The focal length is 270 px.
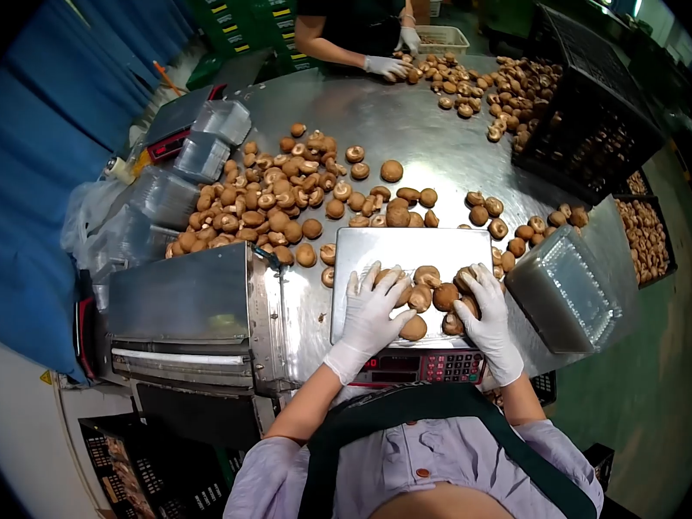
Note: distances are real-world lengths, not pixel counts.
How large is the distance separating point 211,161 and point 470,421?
823 mm

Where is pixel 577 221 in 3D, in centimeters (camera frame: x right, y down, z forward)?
(59.9, -10.3, 48.7)

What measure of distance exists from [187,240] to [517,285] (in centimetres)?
76.5

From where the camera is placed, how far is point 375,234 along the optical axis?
0.500m

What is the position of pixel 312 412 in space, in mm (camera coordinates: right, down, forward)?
(-50, 221, 339)

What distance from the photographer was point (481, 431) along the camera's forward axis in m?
0.219

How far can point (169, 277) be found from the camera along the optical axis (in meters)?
0.470

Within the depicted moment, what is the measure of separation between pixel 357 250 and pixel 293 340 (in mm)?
254

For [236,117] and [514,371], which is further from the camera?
[236,117]

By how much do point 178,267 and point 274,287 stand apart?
21.8 cm

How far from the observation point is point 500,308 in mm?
350

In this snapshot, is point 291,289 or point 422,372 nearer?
point 422,372

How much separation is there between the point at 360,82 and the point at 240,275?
2.356 feet

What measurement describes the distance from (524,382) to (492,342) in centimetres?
9.9

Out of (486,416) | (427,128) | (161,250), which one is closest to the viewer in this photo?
(486,416)

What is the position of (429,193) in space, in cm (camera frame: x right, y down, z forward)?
(18.9, -15.1, 57.6)

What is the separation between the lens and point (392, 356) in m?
0.458

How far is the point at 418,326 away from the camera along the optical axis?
0.400 metres

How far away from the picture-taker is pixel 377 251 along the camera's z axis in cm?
49.2

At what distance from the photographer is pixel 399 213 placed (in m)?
0.534

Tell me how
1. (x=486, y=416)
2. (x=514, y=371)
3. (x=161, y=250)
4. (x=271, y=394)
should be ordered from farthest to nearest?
(x=161, y=250), (x=271, y=394), (x=514, y=371), (x=486, y=416)

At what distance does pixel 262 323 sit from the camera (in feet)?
1.555
